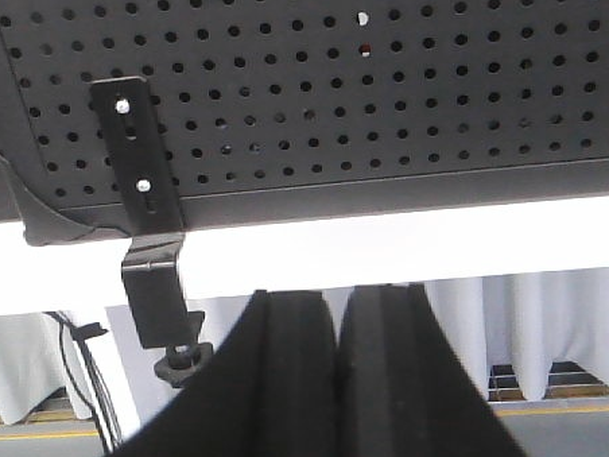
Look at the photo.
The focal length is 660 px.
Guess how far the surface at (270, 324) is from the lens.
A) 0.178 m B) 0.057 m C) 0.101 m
C) 0.101 m
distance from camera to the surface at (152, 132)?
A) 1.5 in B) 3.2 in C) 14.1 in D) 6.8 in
C) 14.1 in
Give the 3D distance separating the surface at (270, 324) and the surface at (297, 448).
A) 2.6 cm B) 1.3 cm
A) 2.6 cm
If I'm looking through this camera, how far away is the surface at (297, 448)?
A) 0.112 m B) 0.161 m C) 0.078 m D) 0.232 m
C) 0.078 m
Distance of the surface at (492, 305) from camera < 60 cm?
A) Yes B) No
B) No
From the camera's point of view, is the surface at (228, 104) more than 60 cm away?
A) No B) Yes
A) No
